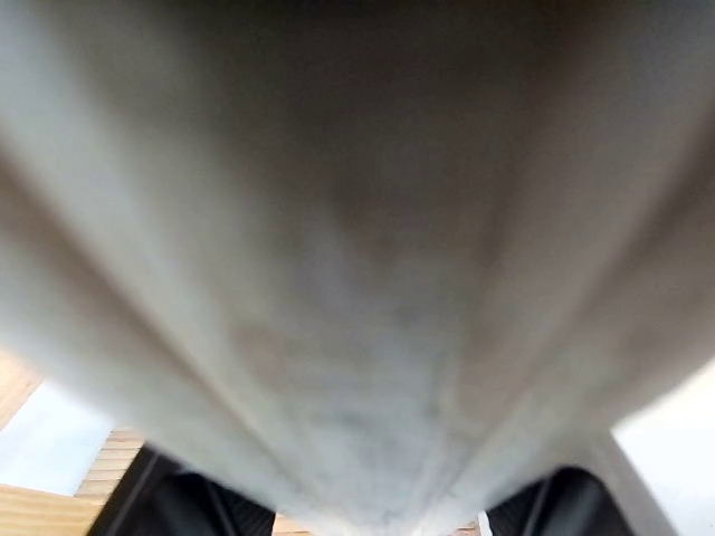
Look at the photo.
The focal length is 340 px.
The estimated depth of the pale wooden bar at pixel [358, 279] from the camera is 0.054 metres.
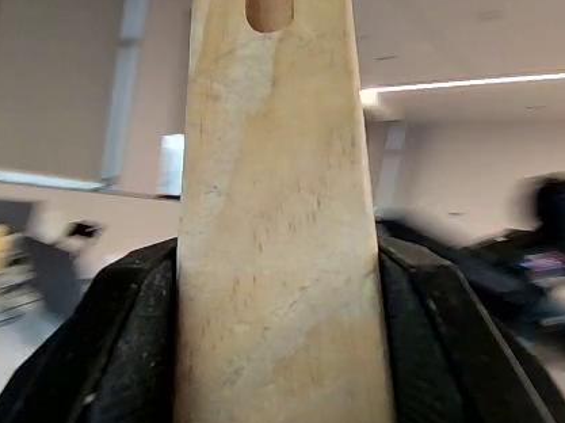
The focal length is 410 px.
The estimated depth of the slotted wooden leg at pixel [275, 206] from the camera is 0.083 metres.
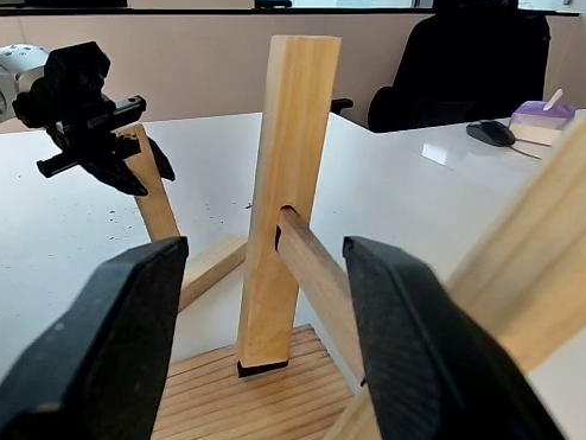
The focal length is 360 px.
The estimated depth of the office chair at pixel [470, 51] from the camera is 1.397 metres.
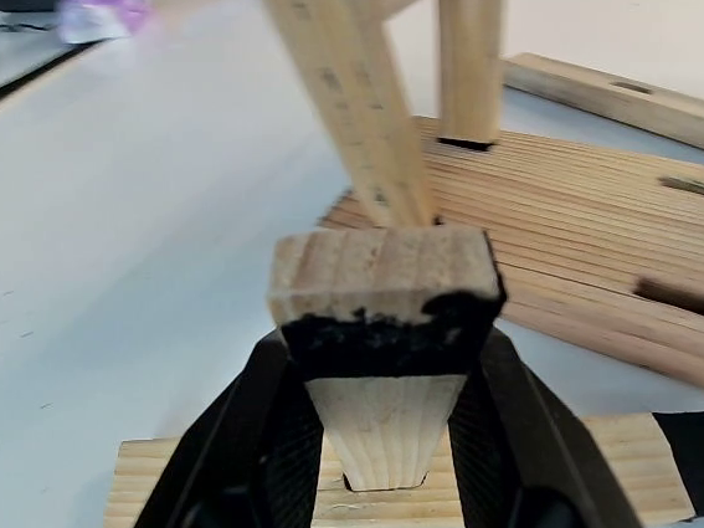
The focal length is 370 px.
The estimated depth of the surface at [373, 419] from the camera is 0.074 metres.
